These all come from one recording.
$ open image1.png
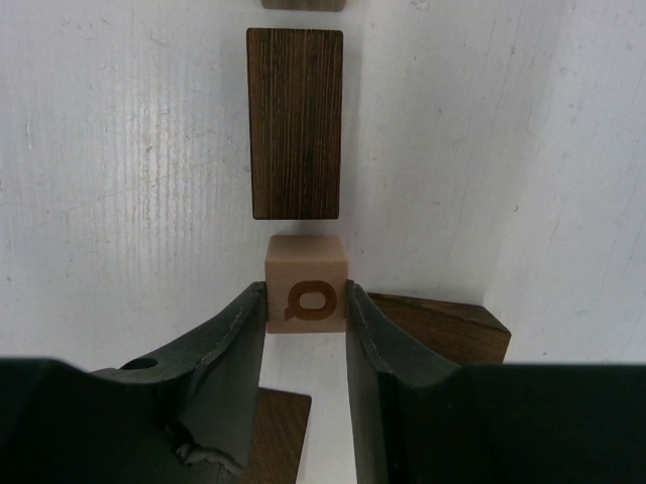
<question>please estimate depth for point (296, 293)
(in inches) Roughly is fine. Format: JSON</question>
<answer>{"result_in": 6}</answer>
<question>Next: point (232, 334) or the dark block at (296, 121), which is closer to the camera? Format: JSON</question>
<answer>{"result": "point (232, 334)"}</answer>
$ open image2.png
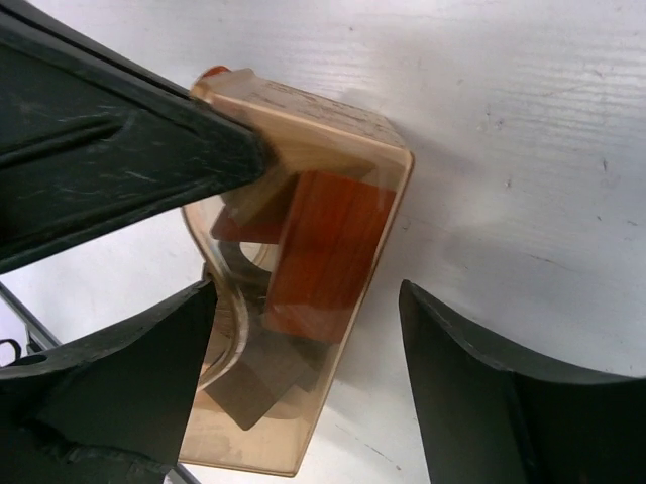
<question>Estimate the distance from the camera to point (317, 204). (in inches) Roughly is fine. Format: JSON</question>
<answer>{"result_in": 5}</answer>
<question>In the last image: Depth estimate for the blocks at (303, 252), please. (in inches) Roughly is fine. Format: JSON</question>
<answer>{"result_in": 5}</answer>
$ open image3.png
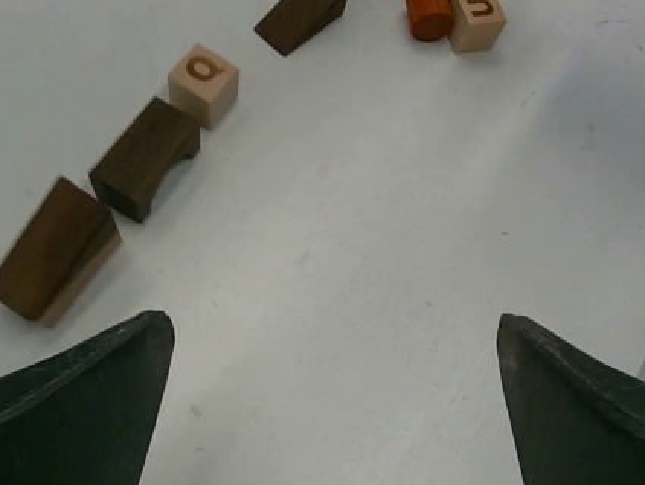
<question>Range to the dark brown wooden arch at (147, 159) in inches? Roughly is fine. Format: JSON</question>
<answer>{"result_in": 13}</answer>
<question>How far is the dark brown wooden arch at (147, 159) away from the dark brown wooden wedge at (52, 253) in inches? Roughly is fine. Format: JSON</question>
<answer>{"result_in": 3}</answer>
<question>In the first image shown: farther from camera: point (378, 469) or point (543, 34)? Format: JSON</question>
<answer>{"result": "point (543, 34)"}</answer>
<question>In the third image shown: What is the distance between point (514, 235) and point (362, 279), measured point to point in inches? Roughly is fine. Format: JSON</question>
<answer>{"result_in": 4}</answer>
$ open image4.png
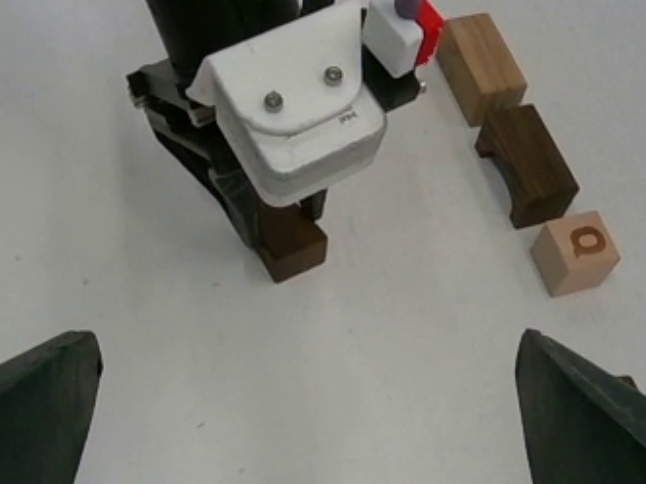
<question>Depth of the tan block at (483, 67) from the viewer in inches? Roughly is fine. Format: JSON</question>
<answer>{"result_in": 17}</answer>
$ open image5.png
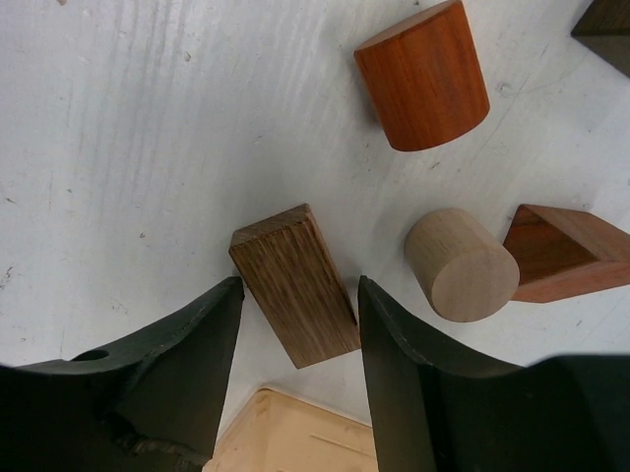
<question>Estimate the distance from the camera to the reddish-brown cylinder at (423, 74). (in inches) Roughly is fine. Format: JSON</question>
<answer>{"result_in": 4}</answer>
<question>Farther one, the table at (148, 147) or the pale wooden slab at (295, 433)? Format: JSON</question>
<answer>{"result": "pale wooden slab"}</answer>
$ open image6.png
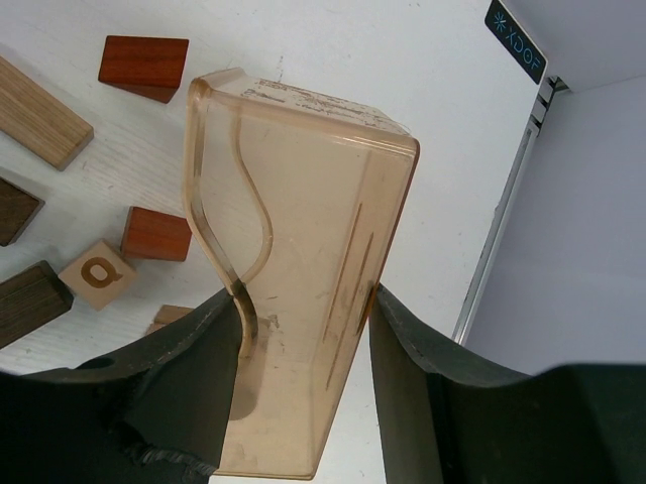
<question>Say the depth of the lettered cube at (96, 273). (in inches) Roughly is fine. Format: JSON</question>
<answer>{"result_in": 9}</answer>
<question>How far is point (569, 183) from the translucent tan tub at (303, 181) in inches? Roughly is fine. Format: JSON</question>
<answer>{"result_in": 18}</answer>
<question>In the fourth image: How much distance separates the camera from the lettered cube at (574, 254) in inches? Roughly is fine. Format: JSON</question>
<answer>{"result_in": 15}</answer>
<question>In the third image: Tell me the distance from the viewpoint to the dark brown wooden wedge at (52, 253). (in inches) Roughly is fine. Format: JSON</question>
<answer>{"result_in": 11}</answer>
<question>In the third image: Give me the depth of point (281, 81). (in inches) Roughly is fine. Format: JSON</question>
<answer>{"result_in": 15}</answer>
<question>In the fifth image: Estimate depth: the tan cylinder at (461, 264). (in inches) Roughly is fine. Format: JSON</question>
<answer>{"result_in": 5}</answer>
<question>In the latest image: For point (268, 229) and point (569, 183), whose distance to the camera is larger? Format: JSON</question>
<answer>{"result": "point (569, 183)"}</answer>
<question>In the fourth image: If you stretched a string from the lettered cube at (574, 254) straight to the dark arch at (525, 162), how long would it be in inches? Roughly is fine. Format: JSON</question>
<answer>{"result_in": 2}</answer>
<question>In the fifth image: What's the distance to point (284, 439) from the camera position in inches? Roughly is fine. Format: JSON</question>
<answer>{"result_in": 6}</answer>
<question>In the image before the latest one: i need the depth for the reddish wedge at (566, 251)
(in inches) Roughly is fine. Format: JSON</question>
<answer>{"result_in": 5}</answer>
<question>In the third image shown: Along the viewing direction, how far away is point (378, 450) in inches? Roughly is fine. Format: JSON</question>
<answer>{"result_in": 12}</answer>
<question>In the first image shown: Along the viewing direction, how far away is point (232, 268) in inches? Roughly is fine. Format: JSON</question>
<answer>{"result_in": 7}</answer>
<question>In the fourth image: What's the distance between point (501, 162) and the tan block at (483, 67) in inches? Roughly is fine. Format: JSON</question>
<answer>{"result_in": 2}</answer>
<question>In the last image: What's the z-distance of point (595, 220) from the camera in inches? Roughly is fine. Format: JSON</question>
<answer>{"result_in": 16}</answer>
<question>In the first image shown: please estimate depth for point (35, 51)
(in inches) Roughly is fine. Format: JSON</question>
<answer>{"result_in": 6}</answer>
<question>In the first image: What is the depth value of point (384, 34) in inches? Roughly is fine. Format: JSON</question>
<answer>{"result_in": 6}</answer>
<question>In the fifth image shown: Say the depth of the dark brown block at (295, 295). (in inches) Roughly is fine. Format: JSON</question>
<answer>{"result_in": 5}</answer>
